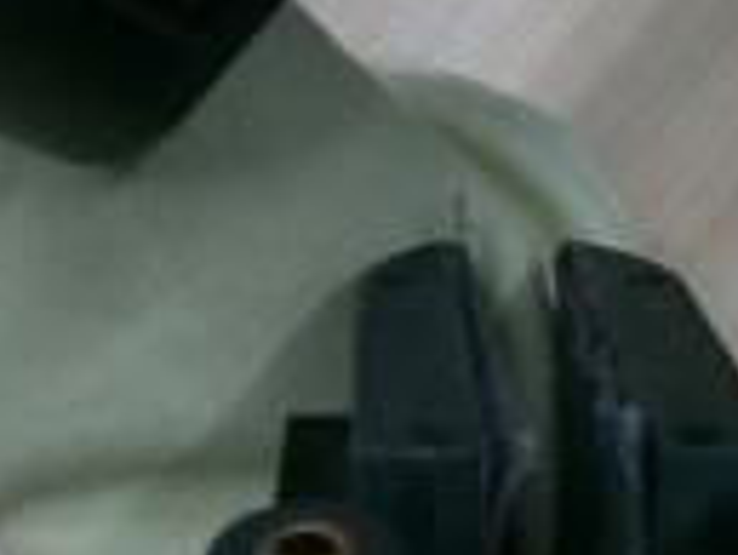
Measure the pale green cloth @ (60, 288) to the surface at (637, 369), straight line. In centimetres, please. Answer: ~4.3 centimetres
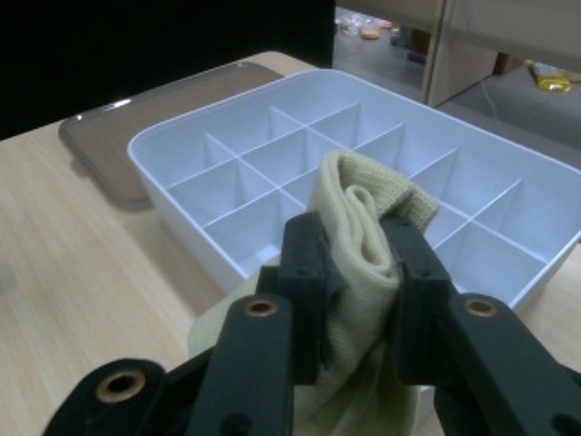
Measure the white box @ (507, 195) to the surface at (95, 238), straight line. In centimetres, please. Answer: ~35.6 centimetres
